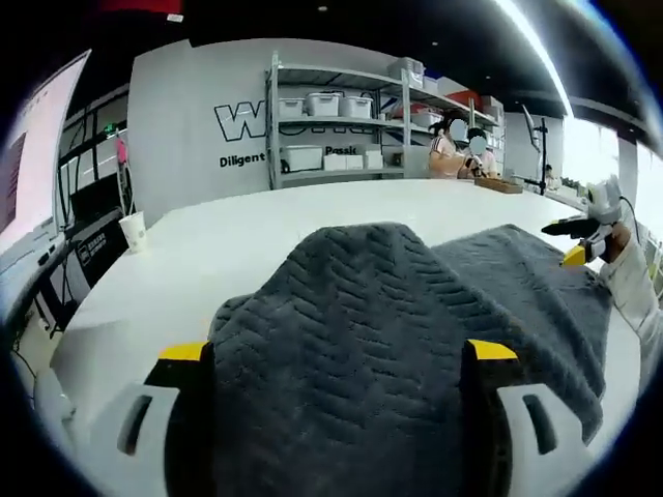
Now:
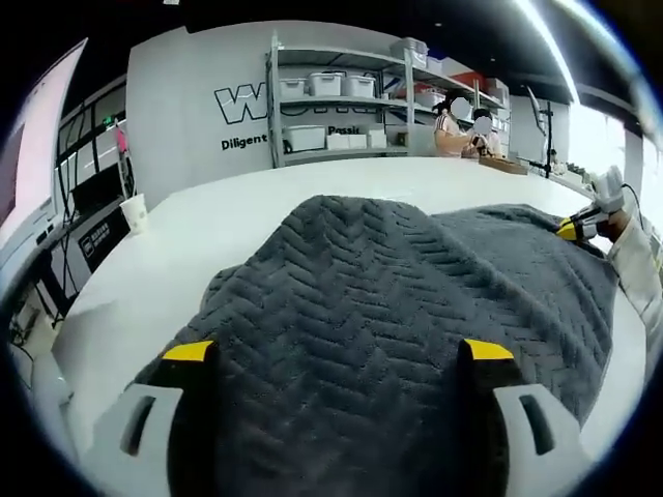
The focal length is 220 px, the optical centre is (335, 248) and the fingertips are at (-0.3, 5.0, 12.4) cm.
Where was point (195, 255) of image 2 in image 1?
[195, 276]
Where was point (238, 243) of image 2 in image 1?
[240, 266]
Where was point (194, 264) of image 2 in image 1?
[195, 284]
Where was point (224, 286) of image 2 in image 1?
[232, 317]
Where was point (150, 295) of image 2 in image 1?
[152, 316]
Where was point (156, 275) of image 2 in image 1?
[158, 297]
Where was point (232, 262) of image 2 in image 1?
[237, 287]
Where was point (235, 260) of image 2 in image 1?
[236, 285]
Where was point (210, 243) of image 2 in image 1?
[211, 268]
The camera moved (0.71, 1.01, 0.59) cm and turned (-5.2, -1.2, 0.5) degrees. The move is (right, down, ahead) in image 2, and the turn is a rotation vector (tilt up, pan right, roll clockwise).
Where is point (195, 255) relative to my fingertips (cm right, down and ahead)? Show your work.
Match in image 1: (195, 276)
Lens distortion: too large to triangulate
Estimated depth: about 25.8 cm
Right of the camera: about -19.3 cm
Down from the camera: about 0.9 cm
Offset = (right, down, depth) - fingertips = (-19.3, 0.9, 25.8) - (-0.3, 5.0, 12.4) = (-19.0, -4.1, 13.4) cm
Would the fingertips close on that exact spot? no
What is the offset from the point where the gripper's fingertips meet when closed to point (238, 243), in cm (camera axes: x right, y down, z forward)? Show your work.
Match in image 1: (240, 266)
Lens distortion: small
With the camera's turn undone = (240, 266) rotated by (5.2, 1.2, -0.5) degrees = (246, 247)
Shift in x = 246 - 238 = 8 px, too small to triangulate
Estimated depth: about 27.9 cm
Right of the camera: about -13.2 cm
Down from the camera: about -0.6 cm
Offset = (right, down, depth) - fingertips = (-13.2, -0.6, 27.9) - (-0.3, 5.0, 12.4) = (-12.9, -5.6, 15.5) cm
Would the fingertips close on that exact spot? no
